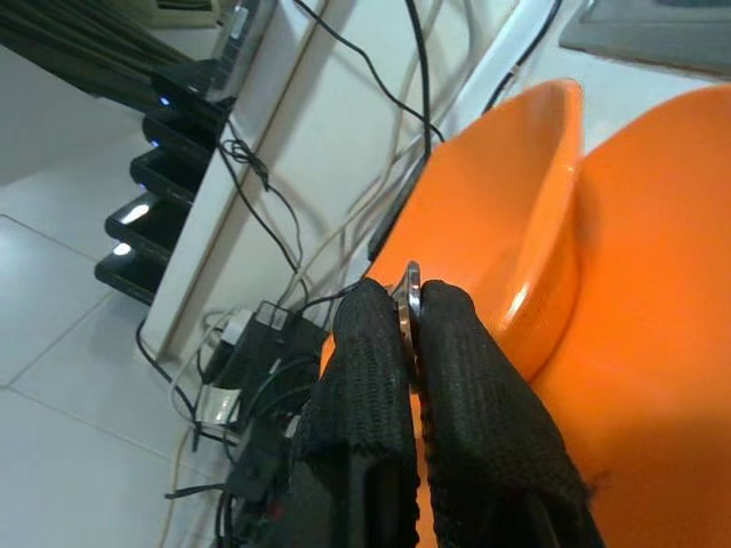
What is the distance between the camera and the fork at column 410, row 300?
A) 9 cm
B) 7 cm
A
Which one is farther, camera-wise: the spot at column 490, row 411 or the spot at column 91, row 359?
A) the spot at column 91, row 359
B) the spot at column 490, row 411
A
Which is closer to the camera if you compare the spot at column 600, row 438 and the spot at column 607, row 93?
A) the spot at column 600, row 438
B) the spot at column 607, row 93
A
How much is the distance from the spot at column 316, row 80 to the fork at column 410, row 300?
A) 47 cm
B) 77 cm
A
The spot at column 316, row 80 is it farther from camera than the spot at column 195, row 325?
A) Yes
B) No
B
Does the spot at column 272, row 340 fall at a range of less than 39 cm from the camera?
A) Yes
B) No
B
